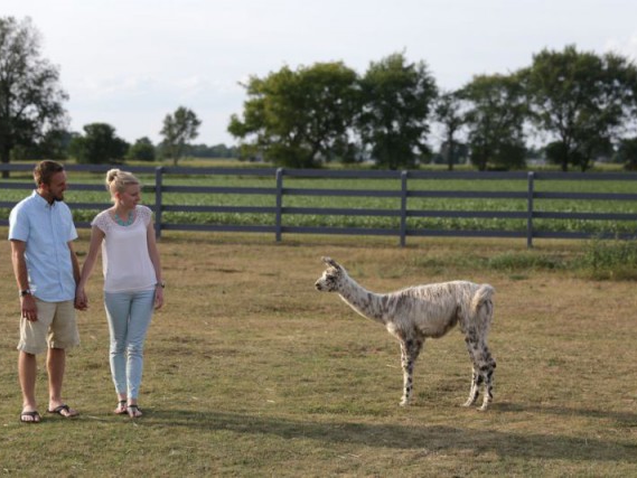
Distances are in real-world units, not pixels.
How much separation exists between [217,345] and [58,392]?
292cm

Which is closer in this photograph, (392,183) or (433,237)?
(433,237)

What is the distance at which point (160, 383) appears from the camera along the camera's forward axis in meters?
7.91

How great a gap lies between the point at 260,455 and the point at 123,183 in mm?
2045

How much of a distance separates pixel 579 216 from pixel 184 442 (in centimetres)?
1341

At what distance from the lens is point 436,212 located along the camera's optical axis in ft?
61.8

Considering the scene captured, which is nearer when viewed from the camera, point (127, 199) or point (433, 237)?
point (127, 199)

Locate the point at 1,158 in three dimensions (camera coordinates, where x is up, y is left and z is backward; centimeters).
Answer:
(586, 2304, -7091)

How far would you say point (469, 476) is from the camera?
18.4 ft

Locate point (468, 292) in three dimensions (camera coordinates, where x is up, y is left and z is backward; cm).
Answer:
(-41, -115, -746)

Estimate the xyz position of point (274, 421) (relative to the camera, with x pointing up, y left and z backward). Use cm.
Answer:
(-127, 30, -677)

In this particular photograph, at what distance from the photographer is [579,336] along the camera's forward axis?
34.3ft

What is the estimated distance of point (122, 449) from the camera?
6.05 m

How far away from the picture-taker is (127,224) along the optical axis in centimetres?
670

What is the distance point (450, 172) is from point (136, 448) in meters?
13.7

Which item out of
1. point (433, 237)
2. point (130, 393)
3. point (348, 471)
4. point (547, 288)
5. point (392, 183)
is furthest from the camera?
point (392, 183)

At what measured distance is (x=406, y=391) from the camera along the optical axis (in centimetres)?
736

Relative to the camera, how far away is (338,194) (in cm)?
1965

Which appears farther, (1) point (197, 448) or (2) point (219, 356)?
(2) point (219, 356)

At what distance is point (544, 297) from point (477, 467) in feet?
25.2

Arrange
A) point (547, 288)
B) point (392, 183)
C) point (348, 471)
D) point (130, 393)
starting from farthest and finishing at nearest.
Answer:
point (392, 183)
point (547, 288)
point (130, 393)
point (348, 471)

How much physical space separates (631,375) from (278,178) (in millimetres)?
11975

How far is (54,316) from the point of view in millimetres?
6651
